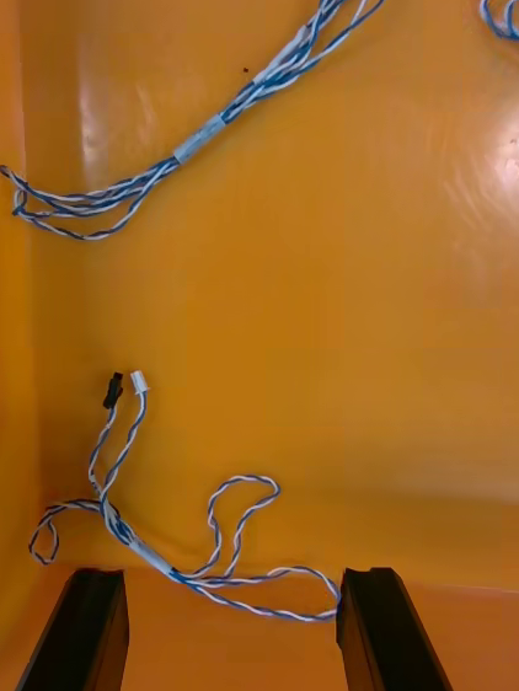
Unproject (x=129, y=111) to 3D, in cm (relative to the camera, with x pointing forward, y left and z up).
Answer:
(16.0, 4.4, 7.9)

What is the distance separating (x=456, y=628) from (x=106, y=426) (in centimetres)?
16.5

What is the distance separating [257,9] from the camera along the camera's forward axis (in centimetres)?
15.3

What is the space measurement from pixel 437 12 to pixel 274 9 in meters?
0.05

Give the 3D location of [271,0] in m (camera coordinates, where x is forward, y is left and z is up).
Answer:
(0.152, -0.004, 0.109)

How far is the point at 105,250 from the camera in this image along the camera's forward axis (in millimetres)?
173

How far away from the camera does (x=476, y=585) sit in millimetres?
216

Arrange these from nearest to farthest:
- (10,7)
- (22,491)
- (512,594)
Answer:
(10,7), (22,491), (512,594)

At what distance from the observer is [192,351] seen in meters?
0.18

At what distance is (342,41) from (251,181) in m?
0.05

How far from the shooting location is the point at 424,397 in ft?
0.62

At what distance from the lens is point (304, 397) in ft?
0.62

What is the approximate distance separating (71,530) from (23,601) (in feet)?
0.10

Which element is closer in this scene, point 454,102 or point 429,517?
point 454,102

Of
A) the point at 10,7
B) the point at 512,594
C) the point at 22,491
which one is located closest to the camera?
the point at 10,7

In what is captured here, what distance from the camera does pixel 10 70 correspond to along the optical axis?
155 millimetres

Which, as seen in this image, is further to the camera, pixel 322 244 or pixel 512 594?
pixel 512 594

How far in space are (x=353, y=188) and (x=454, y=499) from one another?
0.433ft

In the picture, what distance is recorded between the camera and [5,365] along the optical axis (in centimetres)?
17.0

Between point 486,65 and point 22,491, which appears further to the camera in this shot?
point 22,491

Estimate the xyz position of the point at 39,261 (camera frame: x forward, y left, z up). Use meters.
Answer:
(0.173, 0.080, 0.031)

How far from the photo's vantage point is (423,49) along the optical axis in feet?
0.52

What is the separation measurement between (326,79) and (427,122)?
0.120 feet
